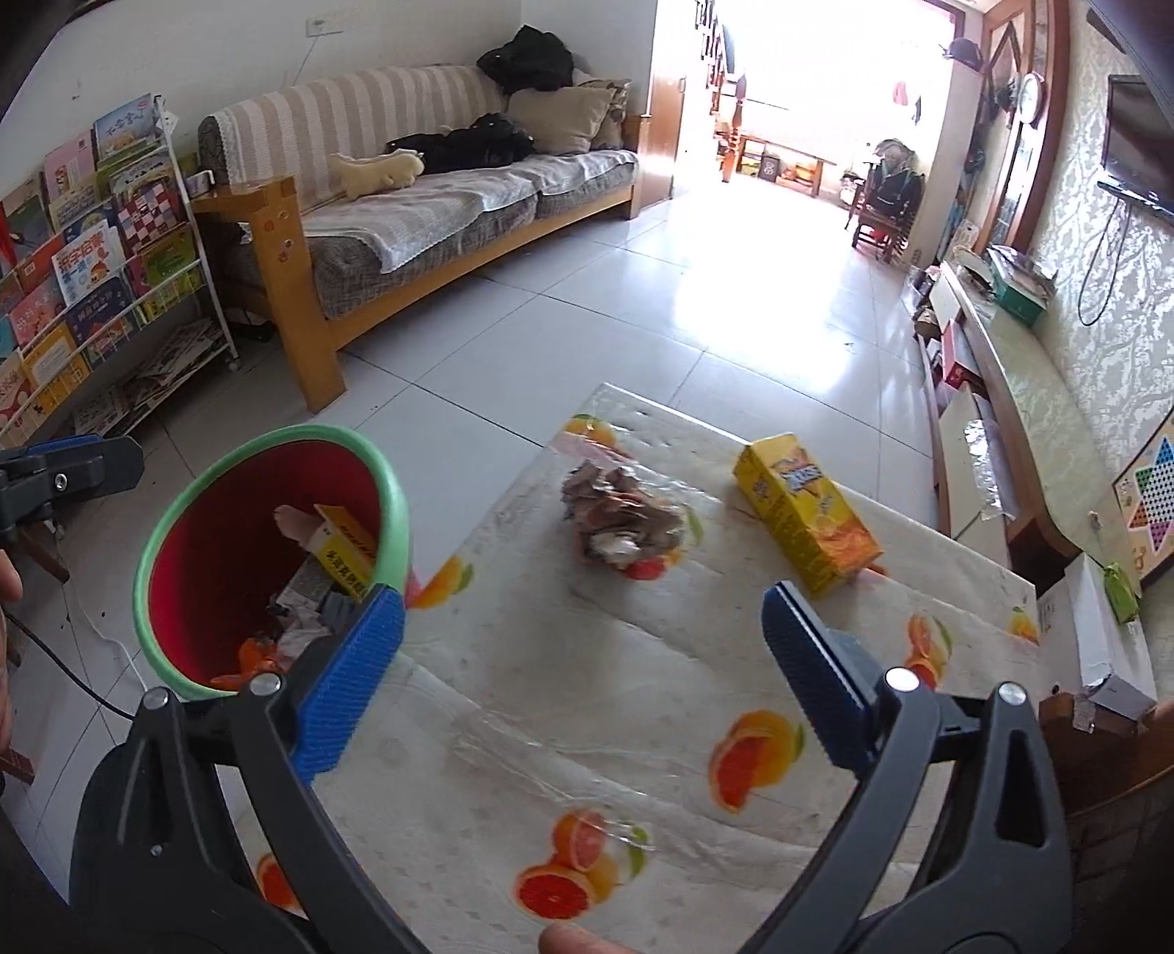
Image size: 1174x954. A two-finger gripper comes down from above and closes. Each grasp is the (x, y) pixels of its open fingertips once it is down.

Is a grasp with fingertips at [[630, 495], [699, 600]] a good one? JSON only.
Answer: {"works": false, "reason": "finger_hits_object"}

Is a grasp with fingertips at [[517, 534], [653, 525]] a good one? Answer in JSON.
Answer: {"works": false, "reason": "slips"}

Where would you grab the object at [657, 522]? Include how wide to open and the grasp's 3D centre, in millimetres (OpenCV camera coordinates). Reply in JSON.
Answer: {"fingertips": [[570, 555], [665, 500]], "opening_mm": 80, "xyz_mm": [24, 44, 296]}

